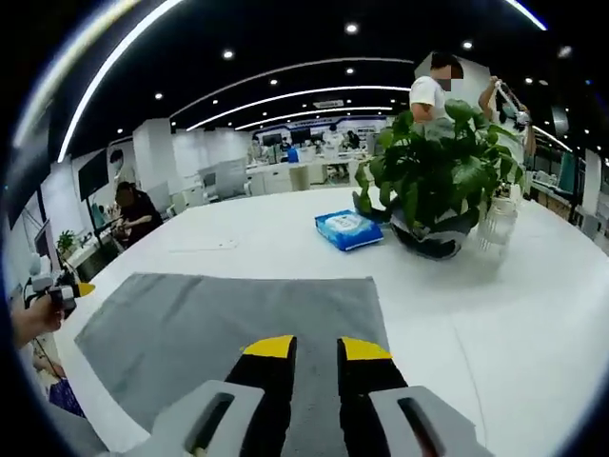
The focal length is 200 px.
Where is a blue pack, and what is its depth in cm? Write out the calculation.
Location: (345, 228)
Edge pixels: (323, 235), (375, 223)
Size in the image = sqrt((375 - 323)^2 + (235 - 223)^2) = 53 px
Real size: about 12.7 cm
Distance = focal length * real size / size in the image = 200 * 12.7 / 53 = 47.9 cm
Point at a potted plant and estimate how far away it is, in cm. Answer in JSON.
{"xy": [439, 173], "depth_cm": 26.2}
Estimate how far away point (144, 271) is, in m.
0.461
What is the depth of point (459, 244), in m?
0.304
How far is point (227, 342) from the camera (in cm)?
24.3
